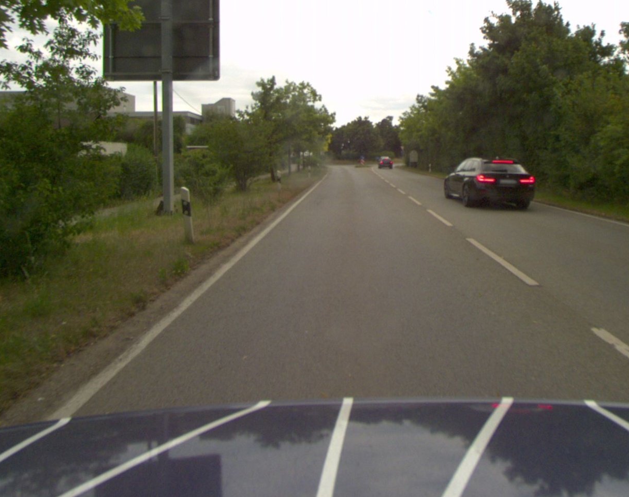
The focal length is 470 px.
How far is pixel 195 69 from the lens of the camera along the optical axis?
43.3ft

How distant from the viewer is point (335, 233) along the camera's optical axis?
10.1m

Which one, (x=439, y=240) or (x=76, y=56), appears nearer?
(x=76, y=56)

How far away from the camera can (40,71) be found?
646cm

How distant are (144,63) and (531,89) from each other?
14.3 metres

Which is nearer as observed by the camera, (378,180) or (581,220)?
(581,220)

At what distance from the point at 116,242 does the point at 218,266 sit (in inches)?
102

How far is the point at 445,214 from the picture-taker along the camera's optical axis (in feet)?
39.2

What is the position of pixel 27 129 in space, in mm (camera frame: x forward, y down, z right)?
(6801, -1713, -4035)

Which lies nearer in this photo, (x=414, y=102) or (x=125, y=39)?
(x=125, y=39)

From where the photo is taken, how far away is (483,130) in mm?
25791

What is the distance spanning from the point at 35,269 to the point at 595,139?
43.3ft

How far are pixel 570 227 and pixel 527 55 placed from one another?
379 inches

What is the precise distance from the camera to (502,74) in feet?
59.4

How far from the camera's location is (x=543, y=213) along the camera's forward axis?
1212 cm

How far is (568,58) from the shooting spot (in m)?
15.8

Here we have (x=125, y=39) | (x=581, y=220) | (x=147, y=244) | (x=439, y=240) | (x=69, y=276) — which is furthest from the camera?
(x=581, y=220)

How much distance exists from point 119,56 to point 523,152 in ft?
53.7

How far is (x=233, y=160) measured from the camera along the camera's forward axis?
836 inches

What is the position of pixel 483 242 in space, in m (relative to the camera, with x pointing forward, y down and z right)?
(8.27, -0.12, 3.02)

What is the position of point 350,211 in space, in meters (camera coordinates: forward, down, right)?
(14.01, -1.13, 1.11)

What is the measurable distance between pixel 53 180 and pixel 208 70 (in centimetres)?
797

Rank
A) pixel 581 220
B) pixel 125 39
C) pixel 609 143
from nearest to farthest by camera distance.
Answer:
pixel 125 39, pixel 581 220, pixel 609 143
